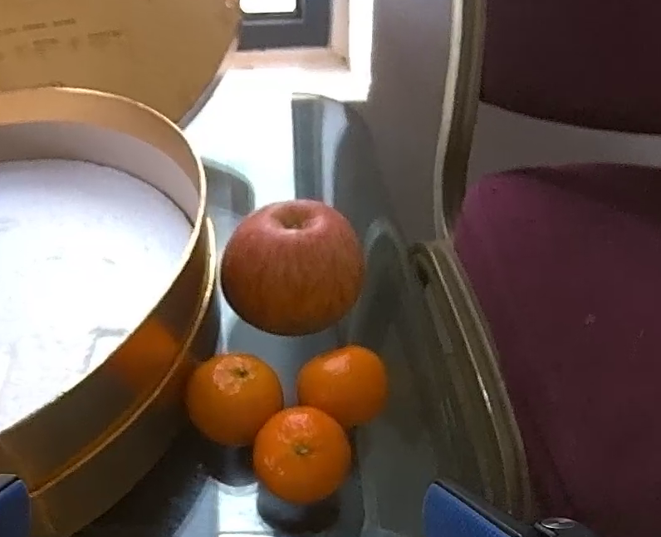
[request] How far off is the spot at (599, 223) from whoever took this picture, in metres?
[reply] The z-distance from the camera to the spot at (599, 223) is 0.477 m.
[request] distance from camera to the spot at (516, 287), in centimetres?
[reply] Along the camera's viewing axis, the spot at (516, 287) is 42.8 cm out.
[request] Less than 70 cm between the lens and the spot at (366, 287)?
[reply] Yep
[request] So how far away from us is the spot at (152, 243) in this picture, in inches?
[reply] Looking through the camera, the spot at (152, 243) is about 15.6 in away.
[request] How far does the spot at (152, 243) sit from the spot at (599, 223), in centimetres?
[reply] A straight line from the spot at (599, 223) to the spot at (152, 243) would be 34.8 cm long.
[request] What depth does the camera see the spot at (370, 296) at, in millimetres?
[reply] The range from the camera to the spot at (370, 296) is 427 mm.
